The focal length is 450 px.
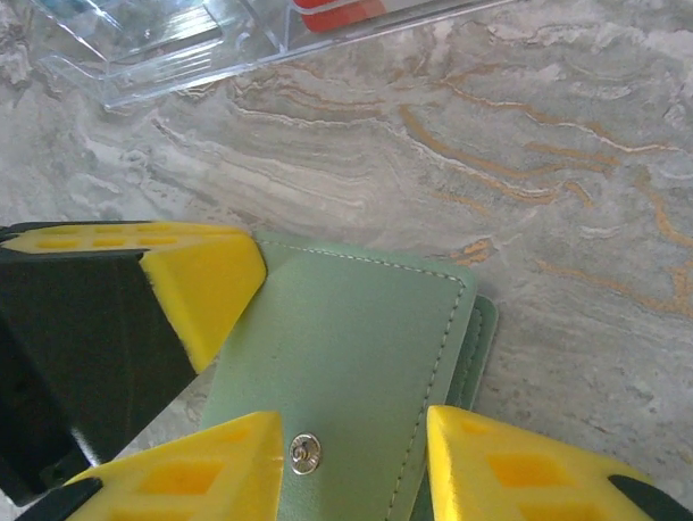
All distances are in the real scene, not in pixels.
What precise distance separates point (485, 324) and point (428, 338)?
17 millimetres

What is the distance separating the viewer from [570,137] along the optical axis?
0.372 ft

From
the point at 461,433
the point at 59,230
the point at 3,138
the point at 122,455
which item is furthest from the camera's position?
the point at 3,138

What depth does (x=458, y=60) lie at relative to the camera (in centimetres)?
13.0

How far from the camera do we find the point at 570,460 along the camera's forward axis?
6.7cm

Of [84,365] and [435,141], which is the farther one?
[435,141]

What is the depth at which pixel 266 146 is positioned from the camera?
0.515 feet

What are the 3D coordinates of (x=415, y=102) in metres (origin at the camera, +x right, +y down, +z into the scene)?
(0.021, -0.048, 0.134)

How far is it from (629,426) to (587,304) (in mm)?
28

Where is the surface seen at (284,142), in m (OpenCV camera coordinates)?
(-0.021, -0.041, 0.154)

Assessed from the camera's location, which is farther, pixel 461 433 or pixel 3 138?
pixel 3 138

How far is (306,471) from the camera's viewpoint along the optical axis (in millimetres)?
112

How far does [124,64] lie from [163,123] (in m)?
0.044

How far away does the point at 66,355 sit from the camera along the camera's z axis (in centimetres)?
10.1

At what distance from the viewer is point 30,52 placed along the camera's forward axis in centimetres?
23.8

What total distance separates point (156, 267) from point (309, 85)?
0.274ft

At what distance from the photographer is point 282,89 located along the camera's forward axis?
0.158 metres

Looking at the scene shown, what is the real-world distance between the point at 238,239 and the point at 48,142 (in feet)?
0.504

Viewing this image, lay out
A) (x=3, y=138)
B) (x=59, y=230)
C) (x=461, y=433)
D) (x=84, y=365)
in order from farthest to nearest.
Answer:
(x=3, y=138)
(x=59, y=230)
(x=84, y=365)
(x=461, y=433)

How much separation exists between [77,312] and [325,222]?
0.072 meters

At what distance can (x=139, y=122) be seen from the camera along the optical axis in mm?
190

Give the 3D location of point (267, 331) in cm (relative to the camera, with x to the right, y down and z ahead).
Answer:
(-2.3, 2.1, 13.1)

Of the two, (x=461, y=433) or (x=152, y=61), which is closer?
(x=461, y=433)
